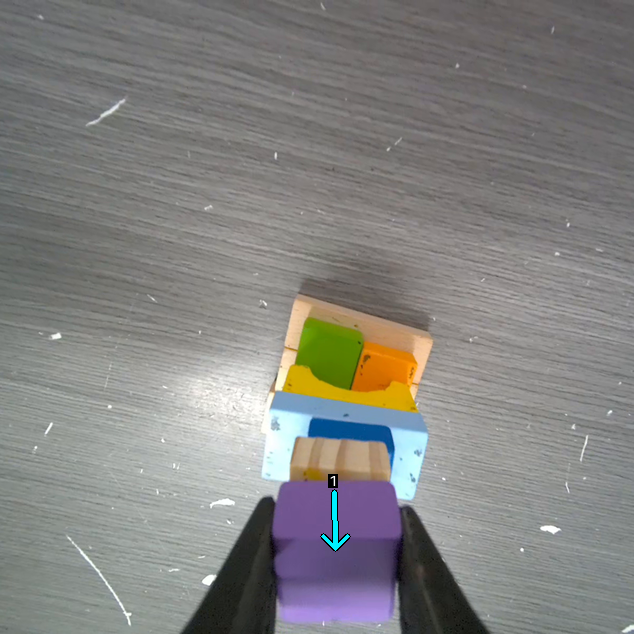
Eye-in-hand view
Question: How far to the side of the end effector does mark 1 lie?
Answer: Around 0.1 cm to the left.

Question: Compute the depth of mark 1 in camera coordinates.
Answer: It's roughly 7.6 cm from the lens.

